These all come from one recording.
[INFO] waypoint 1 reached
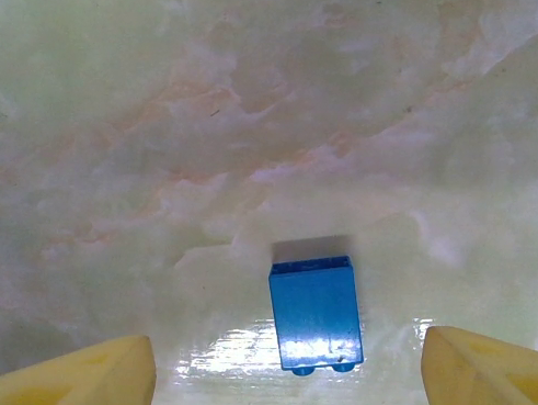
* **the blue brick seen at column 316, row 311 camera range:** 16.1cm
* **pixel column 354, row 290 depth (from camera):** 15.9cm
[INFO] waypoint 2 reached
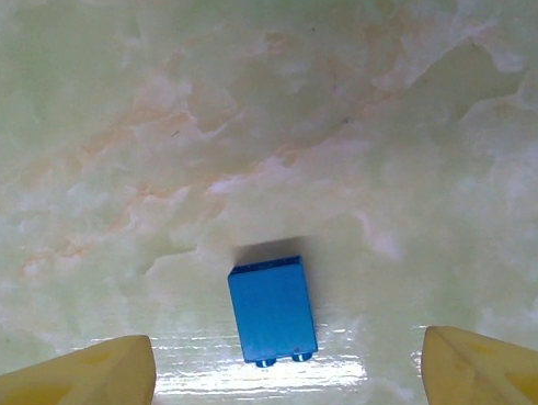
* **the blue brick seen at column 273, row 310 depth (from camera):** 17.9cm
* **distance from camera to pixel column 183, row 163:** 19.2cm
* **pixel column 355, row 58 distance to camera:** 18.1cm
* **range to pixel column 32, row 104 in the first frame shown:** 17.6cm
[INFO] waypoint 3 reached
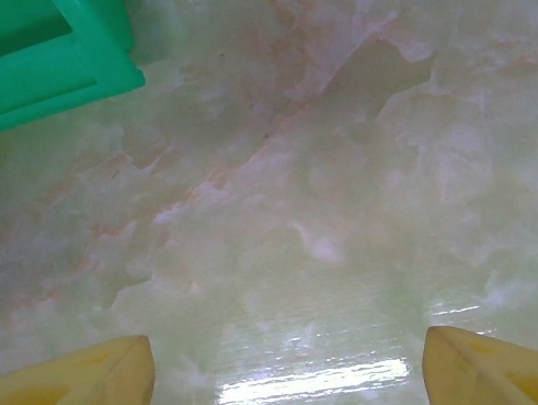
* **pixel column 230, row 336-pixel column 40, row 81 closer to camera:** Pixel column 40, row 81
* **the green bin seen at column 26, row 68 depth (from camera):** 16.1cm
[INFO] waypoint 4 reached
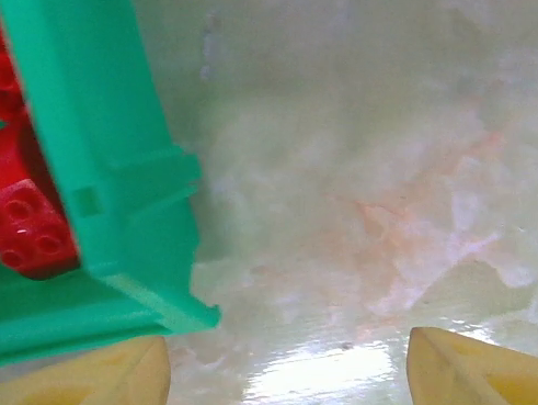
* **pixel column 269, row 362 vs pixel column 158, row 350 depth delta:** 9.8cm
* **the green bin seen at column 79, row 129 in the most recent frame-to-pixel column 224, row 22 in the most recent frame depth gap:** 6.4cm
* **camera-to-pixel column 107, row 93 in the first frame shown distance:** 17.2cm
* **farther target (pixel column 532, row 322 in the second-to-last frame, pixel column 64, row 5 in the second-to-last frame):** Pixel column 532, row 322 in the second-to-last frame
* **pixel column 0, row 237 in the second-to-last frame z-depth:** 22.1cm
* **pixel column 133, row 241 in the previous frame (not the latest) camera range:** 20.8cm
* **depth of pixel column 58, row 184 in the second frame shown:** 19.8cm
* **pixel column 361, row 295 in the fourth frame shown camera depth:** 17.4cm
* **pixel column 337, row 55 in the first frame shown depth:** 16.2cm
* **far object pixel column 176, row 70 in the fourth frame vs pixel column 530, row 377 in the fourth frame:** Pixel column 176, row 70 in the fourth frame
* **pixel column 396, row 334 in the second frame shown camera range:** 19.1cm
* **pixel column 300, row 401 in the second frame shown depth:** 19.8cm
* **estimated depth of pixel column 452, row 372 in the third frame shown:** 7.9cm
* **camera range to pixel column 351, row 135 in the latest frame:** 16.2cm
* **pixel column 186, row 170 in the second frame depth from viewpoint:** 19.2cm
